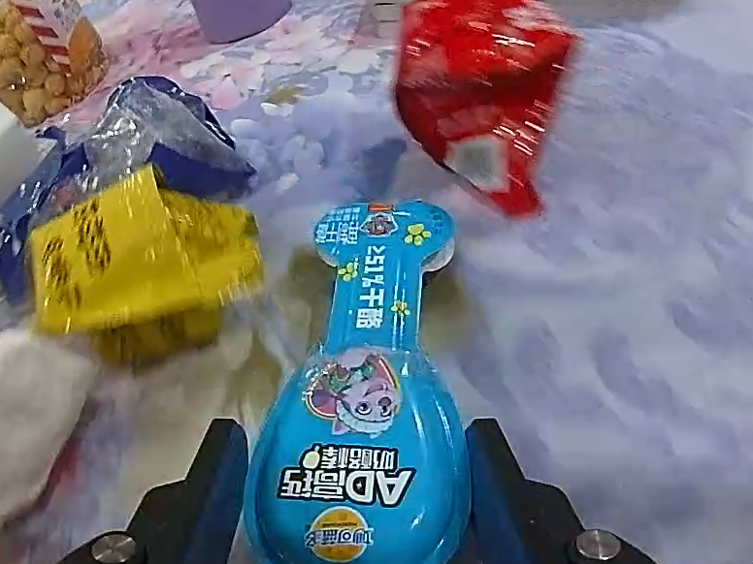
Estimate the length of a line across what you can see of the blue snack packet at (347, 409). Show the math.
Actual span ≈ 3.7 cm
Endpoints: (277, 399), (461, 425)
Span in pixels = √((461 − 277)² + (425 − 399)²) = 186 px
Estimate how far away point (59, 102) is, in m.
0.375
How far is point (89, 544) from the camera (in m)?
0.076
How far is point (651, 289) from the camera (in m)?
0.139
